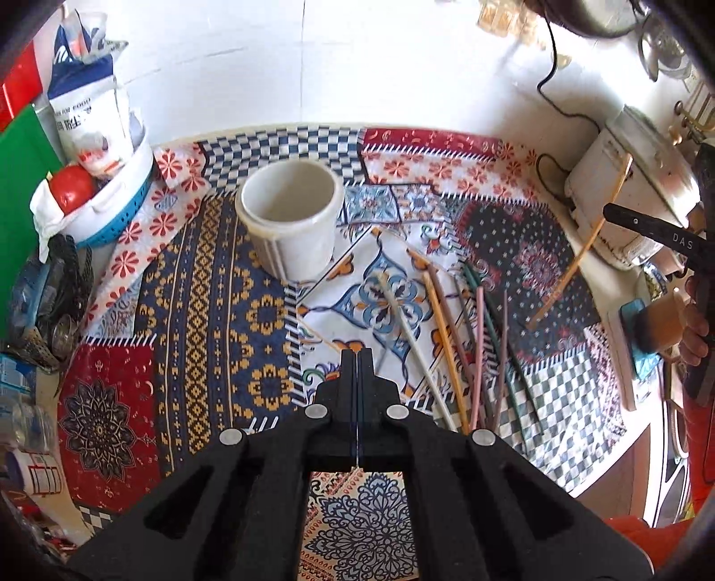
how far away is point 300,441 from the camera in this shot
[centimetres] approx. 6.6 centimetres
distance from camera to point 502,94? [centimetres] approx. 30.9 centimetres
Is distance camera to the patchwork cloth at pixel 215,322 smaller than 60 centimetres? yes
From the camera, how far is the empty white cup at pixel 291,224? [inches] approx. 7.8 inches
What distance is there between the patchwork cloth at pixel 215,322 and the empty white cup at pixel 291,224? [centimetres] approx. 13.5 centimetres
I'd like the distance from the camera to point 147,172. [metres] approx. 0.251 metres
